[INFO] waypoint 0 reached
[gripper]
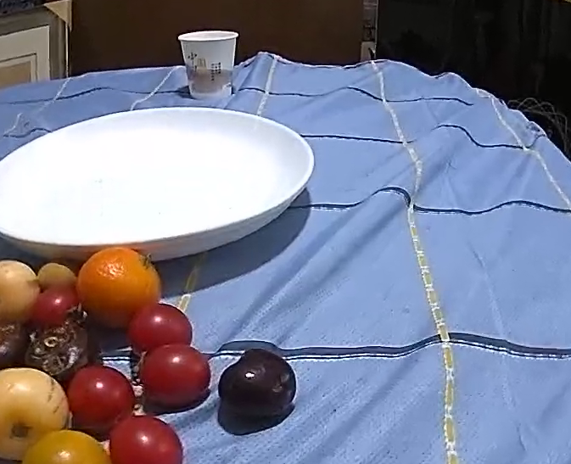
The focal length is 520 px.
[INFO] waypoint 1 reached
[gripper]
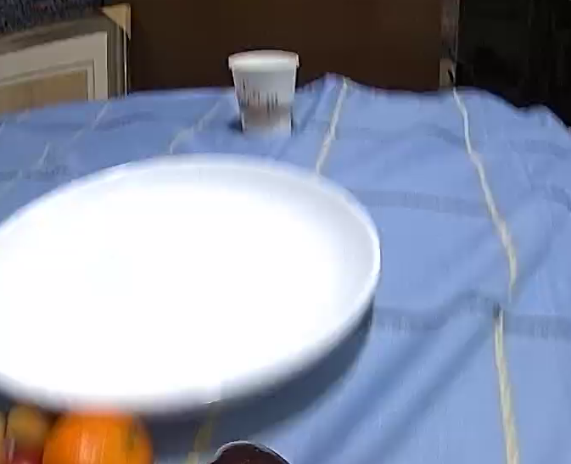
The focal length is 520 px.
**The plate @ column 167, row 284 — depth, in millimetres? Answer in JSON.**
{"result_mm": 317}

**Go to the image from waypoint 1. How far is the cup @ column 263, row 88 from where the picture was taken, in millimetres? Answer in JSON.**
{"result_mm": 533}

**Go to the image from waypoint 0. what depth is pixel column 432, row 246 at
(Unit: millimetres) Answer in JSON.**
{"result_mm": 358}

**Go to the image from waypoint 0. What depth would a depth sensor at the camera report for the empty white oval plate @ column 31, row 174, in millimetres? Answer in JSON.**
{"result_mm": 411}

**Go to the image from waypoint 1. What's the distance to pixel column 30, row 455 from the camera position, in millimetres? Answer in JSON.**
{"result_mm": 185}

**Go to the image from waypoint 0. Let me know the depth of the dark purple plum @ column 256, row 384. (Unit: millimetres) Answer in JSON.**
{"result_mm": 214}

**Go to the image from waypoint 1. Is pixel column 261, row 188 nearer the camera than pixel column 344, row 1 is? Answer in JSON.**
{"result": true}

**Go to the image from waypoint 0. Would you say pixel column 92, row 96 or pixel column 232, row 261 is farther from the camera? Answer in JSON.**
{"result": "pixel column 92, row 96"}

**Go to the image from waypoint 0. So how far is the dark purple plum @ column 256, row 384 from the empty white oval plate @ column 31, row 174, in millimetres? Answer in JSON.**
{"result_mm": 306}

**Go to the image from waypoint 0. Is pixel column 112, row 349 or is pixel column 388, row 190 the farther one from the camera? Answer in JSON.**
{"result": "pixel column 388, row 190"}

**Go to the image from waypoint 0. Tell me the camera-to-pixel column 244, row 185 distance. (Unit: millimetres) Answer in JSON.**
{"result_mm": 408}

